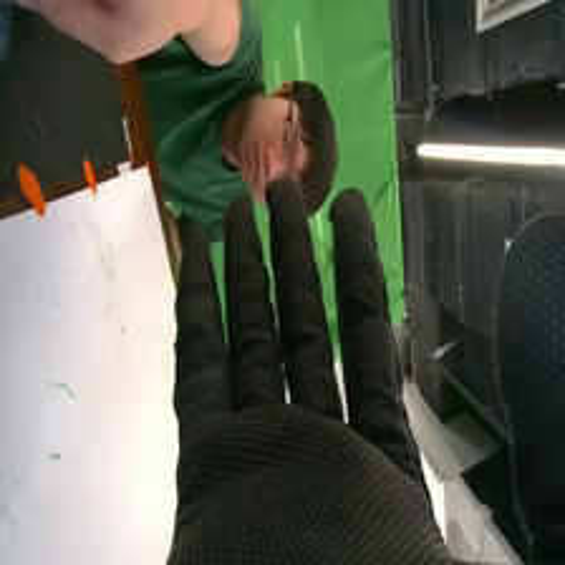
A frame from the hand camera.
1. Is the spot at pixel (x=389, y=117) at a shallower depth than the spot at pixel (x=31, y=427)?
No
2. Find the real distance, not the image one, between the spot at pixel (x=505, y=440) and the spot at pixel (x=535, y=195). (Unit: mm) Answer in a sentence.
It's about 1002 mm.
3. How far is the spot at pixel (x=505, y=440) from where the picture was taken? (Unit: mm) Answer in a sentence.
It's roughly 1792 mm from the lens.
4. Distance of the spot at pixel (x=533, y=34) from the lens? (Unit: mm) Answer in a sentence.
The depth is 1153 mm.
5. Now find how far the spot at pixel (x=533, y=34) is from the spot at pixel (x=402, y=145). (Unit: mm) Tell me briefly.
~762 mm
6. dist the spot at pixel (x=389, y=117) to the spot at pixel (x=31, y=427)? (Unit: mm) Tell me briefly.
approx 1263 mm
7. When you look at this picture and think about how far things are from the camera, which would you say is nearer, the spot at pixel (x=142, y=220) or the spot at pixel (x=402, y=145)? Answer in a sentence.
The spot at pixel (x=142, y=220) sits closer.
